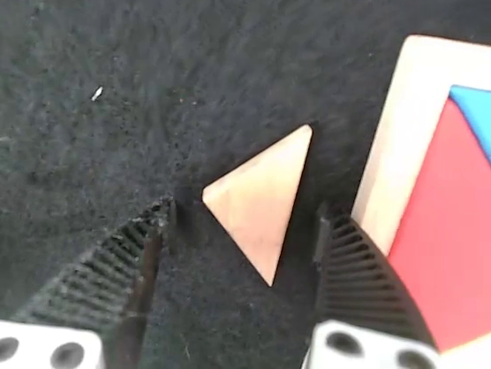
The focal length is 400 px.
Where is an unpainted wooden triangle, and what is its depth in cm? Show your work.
Pixel: (260, 201)
Edges: (210, 184), (292, 206)
Apparent size = √((292 − 210)² + (206 − 184)²) = 85 px
Actual size ≈ 2.5 cm
Distance = focal length × actual size / apparent size = 400 × 2.5 / 85 = 11.8 cm
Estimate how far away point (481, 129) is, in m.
0.10
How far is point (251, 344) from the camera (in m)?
0.14
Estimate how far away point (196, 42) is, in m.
0.11
